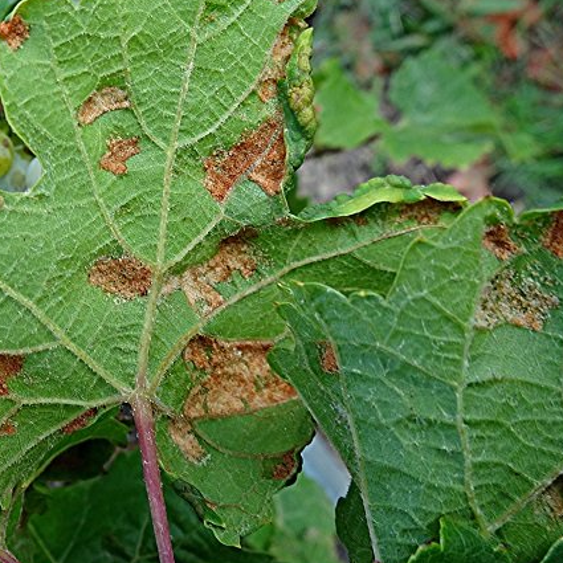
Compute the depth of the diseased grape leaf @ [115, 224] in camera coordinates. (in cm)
Roughly 21.4 centimetres

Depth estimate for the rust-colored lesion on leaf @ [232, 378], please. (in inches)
Roughly 8.7 inches

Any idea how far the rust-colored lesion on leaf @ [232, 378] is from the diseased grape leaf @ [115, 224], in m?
Roughly 0.031 metres

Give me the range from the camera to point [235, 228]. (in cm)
Roughly 21.4 centimetres

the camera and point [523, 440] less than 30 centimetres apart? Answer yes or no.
Yes

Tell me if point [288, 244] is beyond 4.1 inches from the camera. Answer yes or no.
Yes

